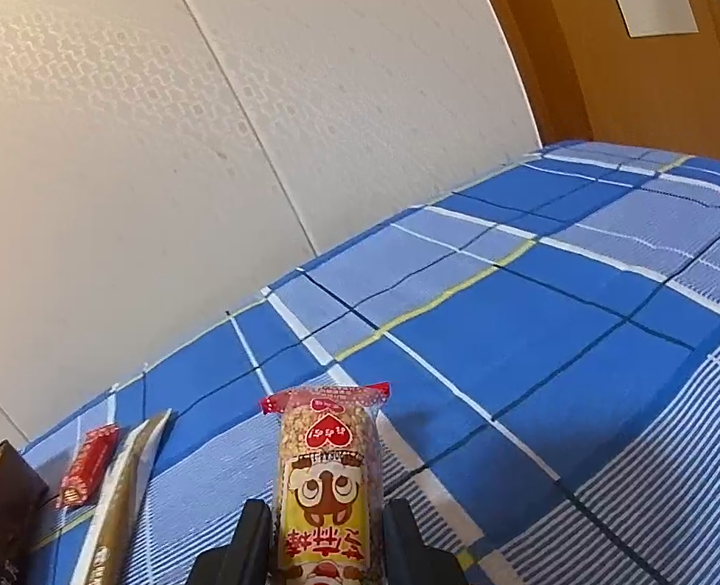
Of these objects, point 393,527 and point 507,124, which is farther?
point 507,124

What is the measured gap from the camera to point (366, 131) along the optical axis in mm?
489

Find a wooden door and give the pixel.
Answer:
(593, 9)

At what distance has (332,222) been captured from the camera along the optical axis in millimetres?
499

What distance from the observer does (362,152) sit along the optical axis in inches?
19.41

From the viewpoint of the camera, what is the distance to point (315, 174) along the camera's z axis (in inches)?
18.84

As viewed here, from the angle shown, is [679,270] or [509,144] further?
[509,144]

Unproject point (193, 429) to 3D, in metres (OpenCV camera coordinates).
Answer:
(-0.107, 0.086, 0.269)

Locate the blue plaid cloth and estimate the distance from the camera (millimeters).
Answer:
(630, 334), 195 millimeters

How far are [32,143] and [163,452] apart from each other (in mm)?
335

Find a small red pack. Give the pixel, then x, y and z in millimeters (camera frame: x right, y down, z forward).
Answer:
(89,466), at (-189, 113, 257)

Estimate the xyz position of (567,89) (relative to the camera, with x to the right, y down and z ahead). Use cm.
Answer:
(31.5, -32.6, 59.4)

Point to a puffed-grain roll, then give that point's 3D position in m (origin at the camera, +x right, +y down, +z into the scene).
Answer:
[328, 540], at (-0.007, 0.059, 0.098)

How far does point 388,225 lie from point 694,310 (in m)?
0.30

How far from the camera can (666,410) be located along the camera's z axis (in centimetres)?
14.9

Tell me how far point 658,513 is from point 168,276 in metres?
0.45

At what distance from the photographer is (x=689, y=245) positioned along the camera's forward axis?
0.783ft

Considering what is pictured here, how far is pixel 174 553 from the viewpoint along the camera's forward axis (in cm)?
17.8

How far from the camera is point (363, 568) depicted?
0.09 metres

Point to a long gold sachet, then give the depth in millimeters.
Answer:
[122, 518], 199 millimeters

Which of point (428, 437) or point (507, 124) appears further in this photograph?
point (507, 124)

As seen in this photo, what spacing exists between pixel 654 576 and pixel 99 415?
16.28 inches
